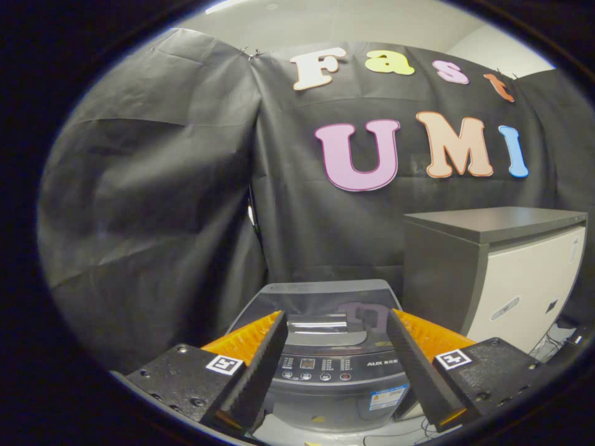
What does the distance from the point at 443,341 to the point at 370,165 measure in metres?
0.68

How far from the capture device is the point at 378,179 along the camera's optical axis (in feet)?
2.14

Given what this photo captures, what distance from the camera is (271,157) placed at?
2.336 ft

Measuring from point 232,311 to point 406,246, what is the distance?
56.1 centimetres

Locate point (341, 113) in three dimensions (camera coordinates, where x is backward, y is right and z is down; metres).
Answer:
(-0.644, 0.139, -0.475)

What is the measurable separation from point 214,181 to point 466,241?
62.0cm

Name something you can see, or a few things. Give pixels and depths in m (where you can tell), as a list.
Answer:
- washer [324,354]
- cabinet [495,266]: 0.136 m

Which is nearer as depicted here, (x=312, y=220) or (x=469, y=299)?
(x=469, y=299)

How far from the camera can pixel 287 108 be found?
2.330ft

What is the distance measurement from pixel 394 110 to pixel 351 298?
738mm

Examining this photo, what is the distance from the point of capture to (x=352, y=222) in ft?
2.32

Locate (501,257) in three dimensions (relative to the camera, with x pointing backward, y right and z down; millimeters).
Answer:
(-132, 217, 42)

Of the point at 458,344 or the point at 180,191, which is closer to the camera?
the point at 458,344

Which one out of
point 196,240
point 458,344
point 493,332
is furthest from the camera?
point 196,240

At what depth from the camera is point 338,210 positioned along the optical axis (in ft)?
2.35

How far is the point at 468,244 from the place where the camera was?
6.57 inches

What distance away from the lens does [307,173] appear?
731 millimetres

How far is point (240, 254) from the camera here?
0.66m
